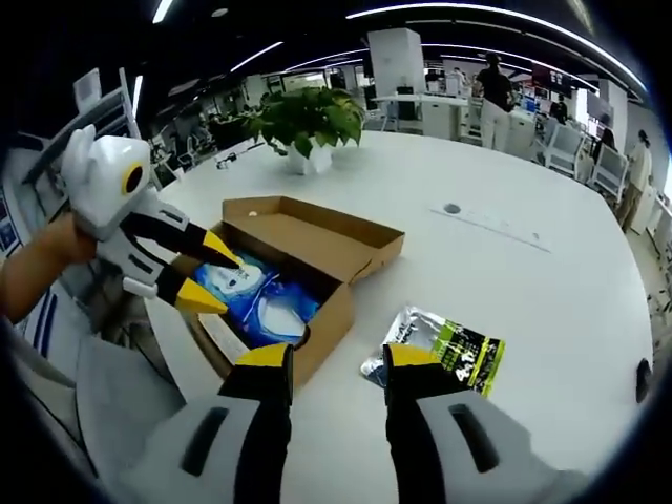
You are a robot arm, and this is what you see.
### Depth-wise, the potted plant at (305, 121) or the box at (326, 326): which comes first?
box

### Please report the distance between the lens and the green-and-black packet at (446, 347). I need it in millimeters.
232

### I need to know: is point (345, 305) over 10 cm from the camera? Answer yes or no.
yes

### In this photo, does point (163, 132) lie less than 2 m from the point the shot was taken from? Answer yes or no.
no

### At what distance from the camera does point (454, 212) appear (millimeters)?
429

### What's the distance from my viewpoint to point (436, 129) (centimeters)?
248

